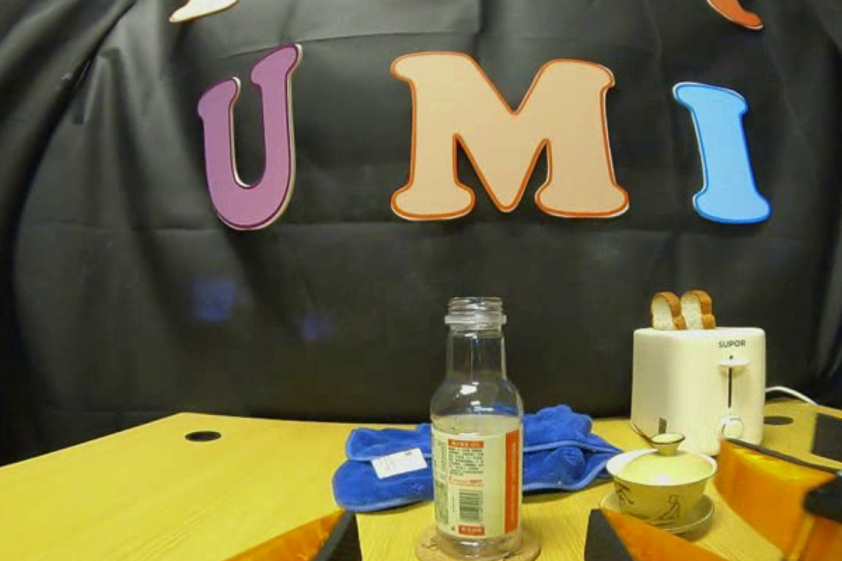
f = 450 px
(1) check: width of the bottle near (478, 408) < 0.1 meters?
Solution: yes
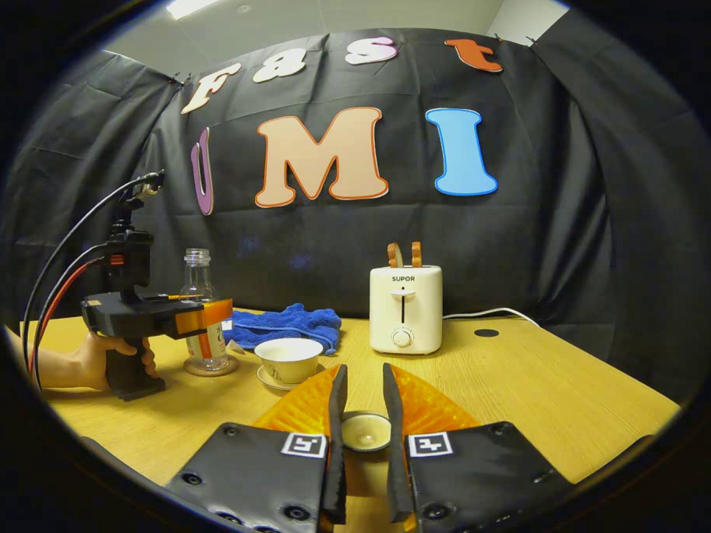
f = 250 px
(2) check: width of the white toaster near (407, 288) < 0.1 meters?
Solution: no
